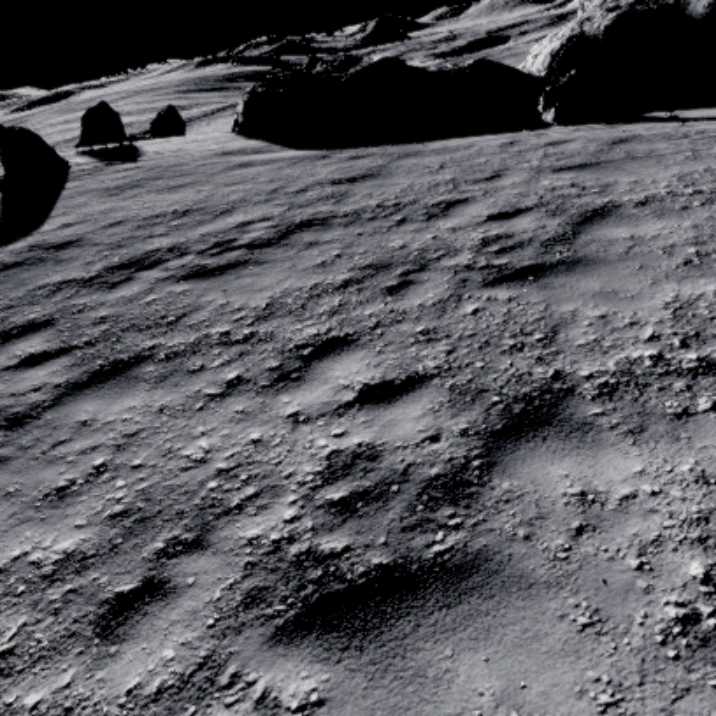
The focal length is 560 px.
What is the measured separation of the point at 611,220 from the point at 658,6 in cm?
1640

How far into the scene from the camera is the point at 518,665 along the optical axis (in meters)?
2.33

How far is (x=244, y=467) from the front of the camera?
158 inches

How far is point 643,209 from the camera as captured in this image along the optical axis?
22.4 feet

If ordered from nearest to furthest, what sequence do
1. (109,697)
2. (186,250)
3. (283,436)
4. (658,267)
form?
1. (109,697)
2. (283,436)
3. (658,267)
4. (186,250)

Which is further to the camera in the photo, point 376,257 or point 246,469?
point 376,257

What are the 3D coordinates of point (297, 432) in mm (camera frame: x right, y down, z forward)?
(-443, 579, 4243)

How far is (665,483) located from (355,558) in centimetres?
184

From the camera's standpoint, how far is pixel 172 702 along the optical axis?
2.55 m

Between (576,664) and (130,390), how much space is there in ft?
14.6

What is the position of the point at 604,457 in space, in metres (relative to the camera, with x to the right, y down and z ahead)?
(1.55, 0.62, 3.35)

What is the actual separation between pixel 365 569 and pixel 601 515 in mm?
1345

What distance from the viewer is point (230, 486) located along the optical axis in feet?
12.6

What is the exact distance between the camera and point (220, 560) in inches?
129

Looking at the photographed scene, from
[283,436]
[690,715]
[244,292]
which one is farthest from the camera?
[244,292]

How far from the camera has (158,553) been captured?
3.44 meters

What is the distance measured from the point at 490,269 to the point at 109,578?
4.64 m

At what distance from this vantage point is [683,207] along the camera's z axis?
6634 millimetres

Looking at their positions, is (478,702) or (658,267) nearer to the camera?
(478,702)

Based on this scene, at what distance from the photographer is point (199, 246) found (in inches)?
349

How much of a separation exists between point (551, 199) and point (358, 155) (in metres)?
5.98

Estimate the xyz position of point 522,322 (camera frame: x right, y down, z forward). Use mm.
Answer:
(1492, -306, 5023)

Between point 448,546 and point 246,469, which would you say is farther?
point 246,469
